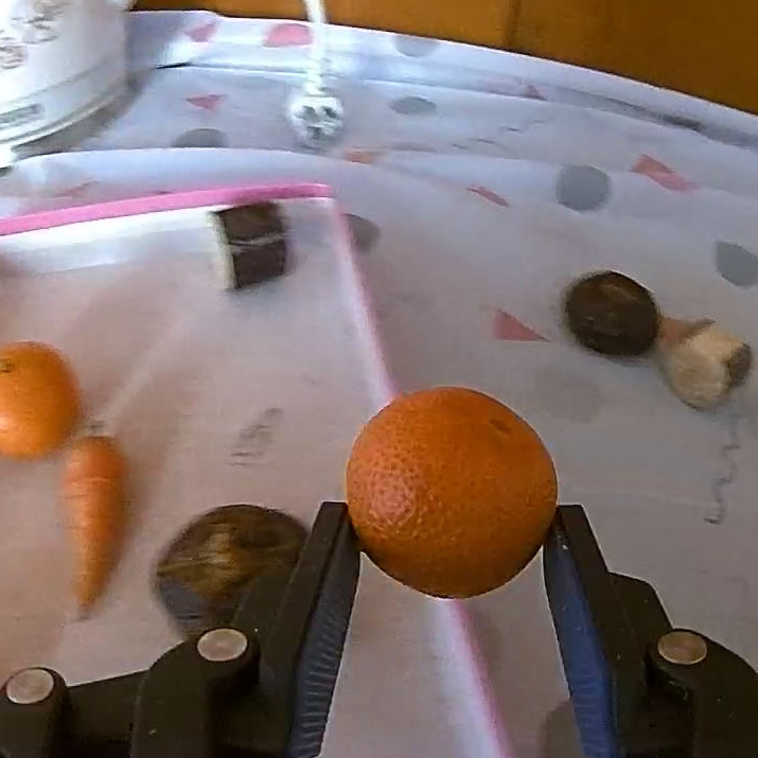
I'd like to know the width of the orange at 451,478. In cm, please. 3.6cm
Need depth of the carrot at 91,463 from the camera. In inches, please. 6.9in
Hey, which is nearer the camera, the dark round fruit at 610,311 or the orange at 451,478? The orange
